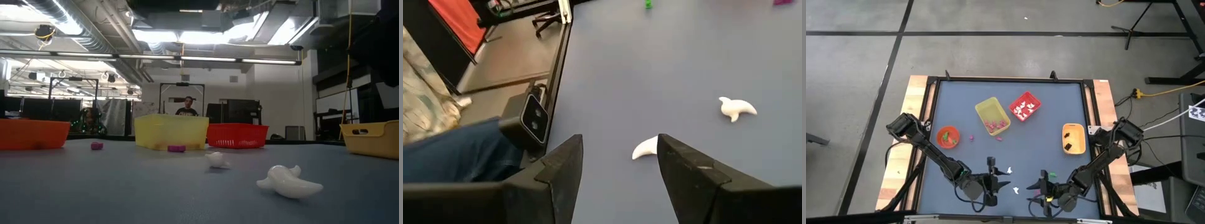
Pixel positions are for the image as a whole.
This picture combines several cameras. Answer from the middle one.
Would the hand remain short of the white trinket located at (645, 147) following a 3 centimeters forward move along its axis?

yes

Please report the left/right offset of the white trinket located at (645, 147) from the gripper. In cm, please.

About 3.0 centimeters to the right, I think.

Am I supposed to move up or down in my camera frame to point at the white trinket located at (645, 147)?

The answer is down.

